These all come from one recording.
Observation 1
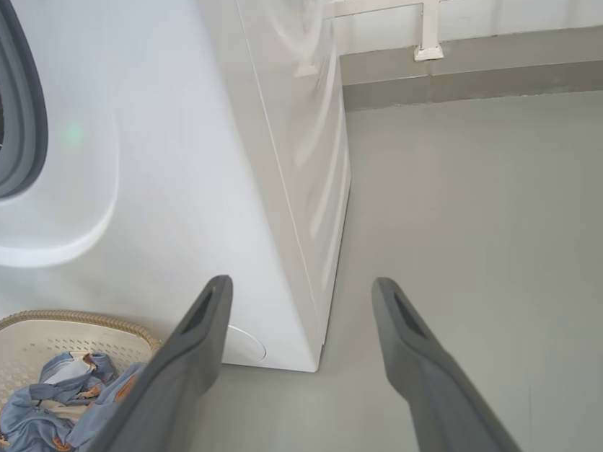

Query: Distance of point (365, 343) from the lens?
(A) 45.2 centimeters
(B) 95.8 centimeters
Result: A
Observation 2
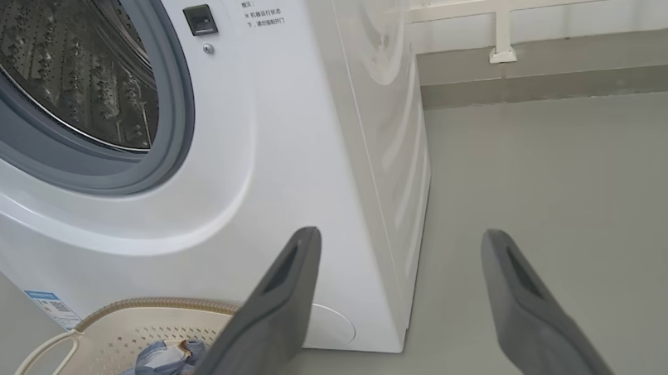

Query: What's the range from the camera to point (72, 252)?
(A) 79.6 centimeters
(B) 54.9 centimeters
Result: B
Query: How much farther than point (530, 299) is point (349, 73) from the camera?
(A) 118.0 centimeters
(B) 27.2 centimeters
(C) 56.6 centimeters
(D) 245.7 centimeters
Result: B
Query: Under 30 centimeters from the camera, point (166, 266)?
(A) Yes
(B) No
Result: B
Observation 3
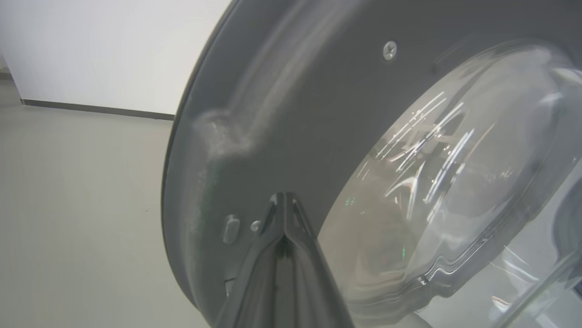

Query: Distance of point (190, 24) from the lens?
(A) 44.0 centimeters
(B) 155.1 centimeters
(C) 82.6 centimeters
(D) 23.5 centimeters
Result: C
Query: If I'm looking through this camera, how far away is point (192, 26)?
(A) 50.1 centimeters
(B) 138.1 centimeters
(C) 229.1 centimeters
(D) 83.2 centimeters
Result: D
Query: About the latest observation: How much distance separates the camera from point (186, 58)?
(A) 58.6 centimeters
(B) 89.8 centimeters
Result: B
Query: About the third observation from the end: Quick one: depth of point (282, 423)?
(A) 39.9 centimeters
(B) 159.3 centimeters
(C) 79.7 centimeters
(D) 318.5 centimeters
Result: A
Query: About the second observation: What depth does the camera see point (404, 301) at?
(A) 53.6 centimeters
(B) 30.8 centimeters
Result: A
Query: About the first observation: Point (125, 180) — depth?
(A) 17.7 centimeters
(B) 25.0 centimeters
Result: B
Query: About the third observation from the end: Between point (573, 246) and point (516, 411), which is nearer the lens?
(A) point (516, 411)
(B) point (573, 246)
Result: A
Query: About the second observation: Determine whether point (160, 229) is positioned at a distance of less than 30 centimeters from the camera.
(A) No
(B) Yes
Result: A
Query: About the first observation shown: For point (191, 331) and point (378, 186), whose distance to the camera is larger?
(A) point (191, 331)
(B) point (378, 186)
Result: B
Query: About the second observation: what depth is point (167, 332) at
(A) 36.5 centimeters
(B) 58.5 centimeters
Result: B
